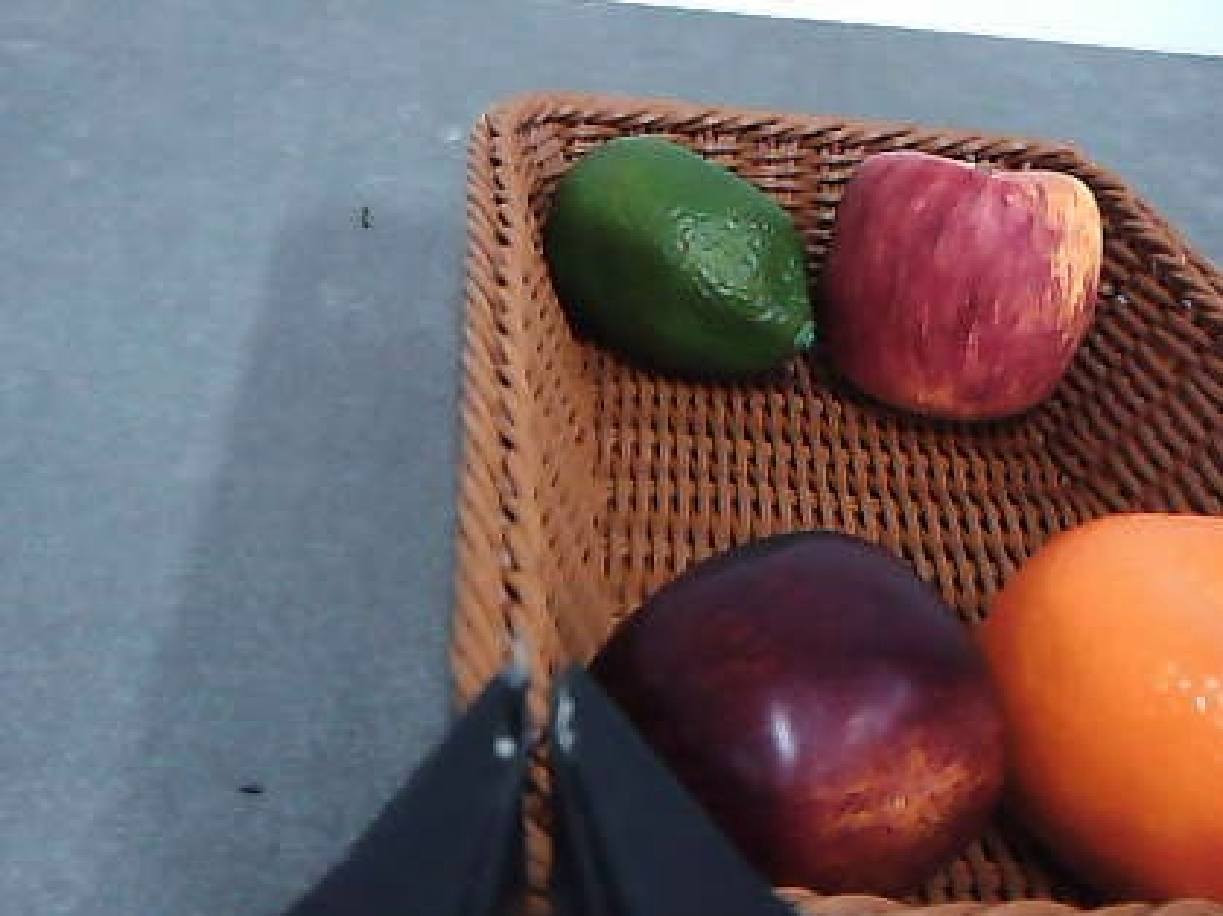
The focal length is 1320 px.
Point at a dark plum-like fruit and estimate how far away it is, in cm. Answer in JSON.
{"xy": [821, 704], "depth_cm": 19.8}
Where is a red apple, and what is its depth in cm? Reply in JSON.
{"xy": [958, 278], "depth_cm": 33.2}
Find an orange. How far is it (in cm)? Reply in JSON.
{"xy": [1215, 704], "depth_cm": 20.8}
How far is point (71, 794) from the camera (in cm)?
25.1
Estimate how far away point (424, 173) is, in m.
0.503
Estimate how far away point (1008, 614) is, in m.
0.240
